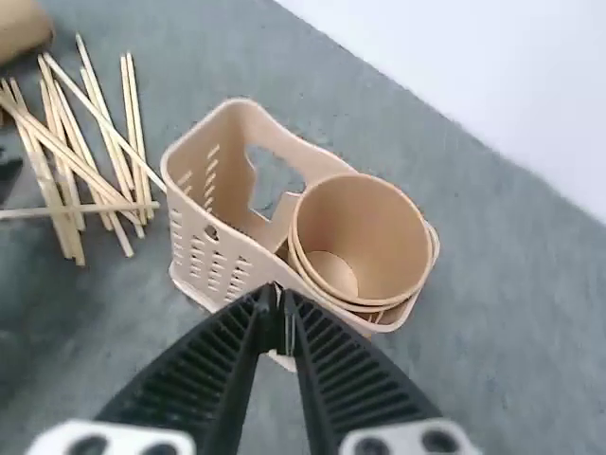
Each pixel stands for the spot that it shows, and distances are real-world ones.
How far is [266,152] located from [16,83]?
0.792 feet

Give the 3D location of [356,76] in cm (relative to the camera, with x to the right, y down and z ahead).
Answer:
(7.0, -17.8, 52.4)

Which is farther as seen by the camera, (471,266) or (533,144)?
(533,144)

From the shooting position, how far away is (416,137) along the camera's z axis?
19.56 inches

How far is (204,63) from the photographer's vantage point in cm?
47.8

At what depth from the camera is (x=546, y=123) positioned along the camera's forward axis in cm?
47.2

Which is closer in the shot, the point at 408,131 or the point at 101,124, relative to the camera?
the point at 101,124

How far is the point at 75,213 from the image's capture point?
0.355m

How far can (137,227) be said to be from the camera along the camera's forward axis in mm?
365

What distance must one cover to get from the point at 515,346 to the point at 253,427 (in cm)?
24.7

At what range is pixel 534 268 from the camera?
443mm

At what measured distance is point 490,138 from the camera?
1.696 feet

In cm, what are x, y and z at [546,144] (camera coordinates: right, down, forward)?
(27.8, -8.8, 48.6)

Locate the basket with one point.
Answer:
[204, 204]

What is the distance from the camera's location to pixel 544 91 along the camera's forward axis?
0.451 meters

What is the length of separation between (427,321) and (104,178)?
31.3cm

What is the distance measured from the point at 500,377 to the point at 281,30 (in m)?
0.449

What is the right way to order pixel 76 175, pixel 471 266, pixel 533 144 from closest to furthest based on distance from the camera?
pixel 76 175 < pixel 471 266 < pixel 533 144
